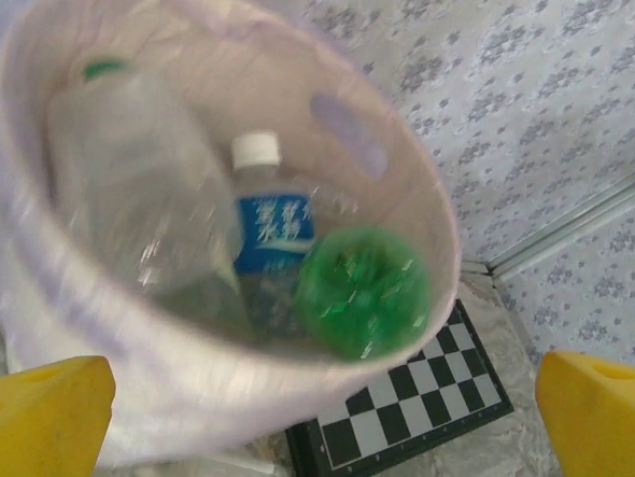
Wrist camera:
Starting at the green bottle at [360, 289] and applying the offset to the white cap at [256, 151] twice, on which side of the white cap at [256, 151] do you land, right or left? left
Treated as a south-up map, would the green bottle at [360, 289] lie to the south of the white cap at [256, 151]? no
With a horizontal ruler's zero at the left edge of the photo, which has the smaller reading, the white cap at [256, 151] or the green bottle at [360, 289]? the white cap
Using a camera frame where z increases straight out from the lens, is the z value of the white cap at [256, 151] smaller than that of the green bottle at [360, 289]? no
